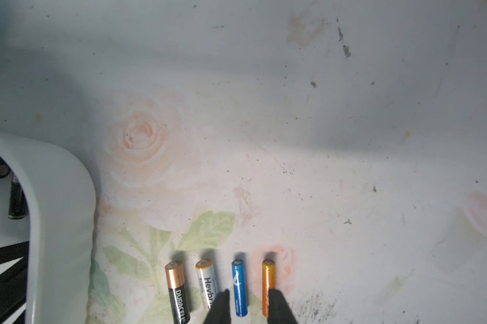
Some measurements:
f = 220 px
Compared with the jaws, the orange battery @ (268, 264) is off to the right.
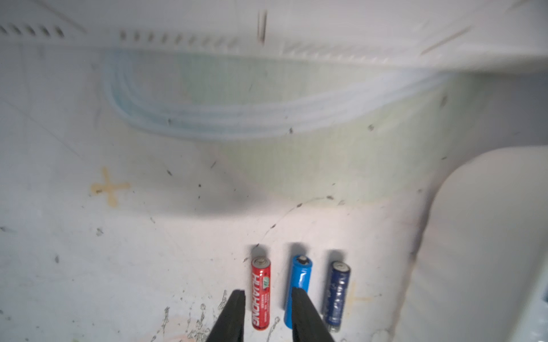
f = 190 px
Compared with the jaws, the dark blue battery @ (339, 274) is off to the right.
